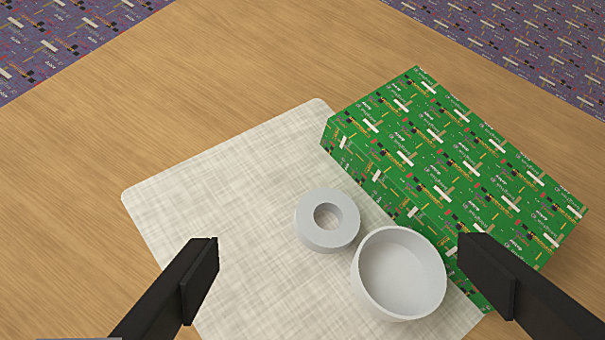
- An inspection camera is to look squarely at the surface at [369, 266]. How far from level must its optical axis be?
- approx. 90°
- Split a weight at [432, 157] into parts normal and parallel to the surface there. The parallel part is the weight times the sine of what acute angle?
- approx. 0°
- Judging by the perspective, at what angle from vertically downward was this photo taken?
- approx. 33°
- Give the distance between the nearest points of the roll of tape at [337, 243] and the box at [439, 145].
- approx. 31 millimetres
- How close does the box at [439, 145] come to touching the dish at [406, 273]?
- approx. 6 millimetres
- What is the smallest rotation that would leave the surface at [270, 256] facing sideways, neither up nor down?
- approx. 90°
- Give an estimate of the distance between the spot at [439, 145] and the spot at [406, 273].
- approx. 146 millimetres
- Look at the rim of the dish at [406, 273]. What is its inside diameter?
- approx. 85 millimetres
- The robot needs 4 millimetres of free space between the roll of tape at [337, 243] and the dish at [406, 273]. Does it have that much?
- yes
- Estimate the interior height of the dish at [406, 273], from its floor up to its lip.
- approx. 29 millimetres
